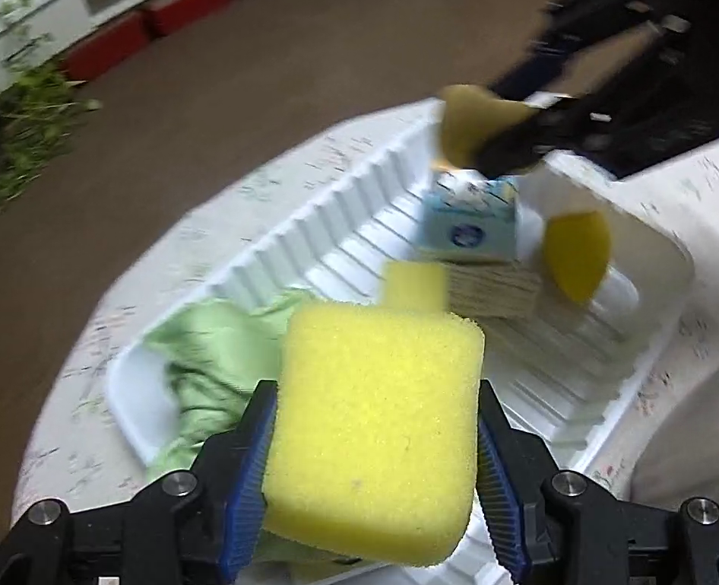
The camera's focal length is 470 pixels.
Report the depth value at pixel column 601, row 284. About 22.3 cm.
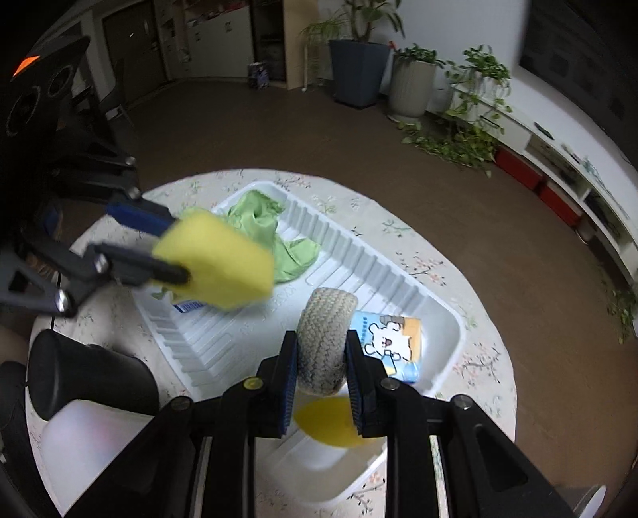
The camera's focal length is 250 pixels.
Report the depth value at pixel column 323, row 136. About 124.0 cm.
